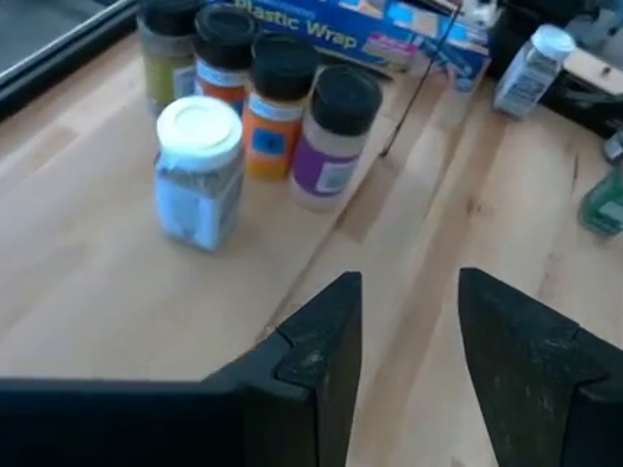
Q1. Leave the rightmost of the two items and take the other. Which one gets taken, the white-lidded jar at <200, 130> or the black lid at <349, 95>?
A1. the white-lidded jar

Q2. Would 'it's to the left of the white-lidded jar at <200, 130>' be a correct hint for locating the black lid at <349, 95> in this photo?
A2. no

